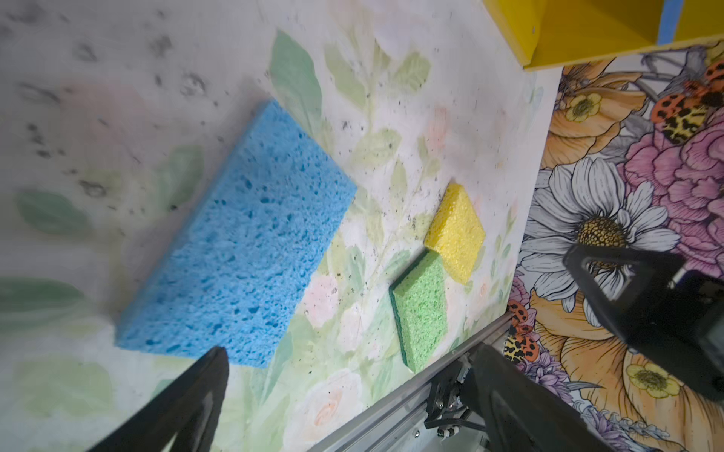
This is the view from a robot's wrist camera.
Q: Panning which way, left or right, would be sensible if you want the blue sponge seen at (242, 242) centred in the shot?
A: left
Q: For someone facing the camera, would it be right to tell them the blue sponge seen at (242, 242) is on their left compared to the green sponge seen at (421, 309)?
A: no
